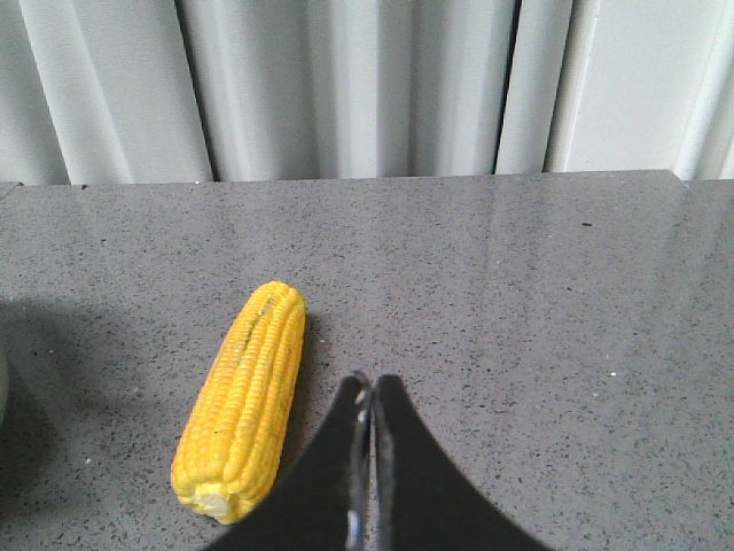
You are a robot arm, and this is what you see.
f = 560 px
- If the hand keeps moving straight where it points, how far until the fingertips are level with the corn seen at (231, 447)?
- 11.8 cm ahead.
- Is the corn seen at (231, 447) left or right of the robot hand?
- It's left for the corn seen at (231, 447).
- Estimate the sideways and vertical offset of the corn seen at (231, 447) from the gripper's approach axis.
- It's 6.4 cm left and 10.1 cm down.
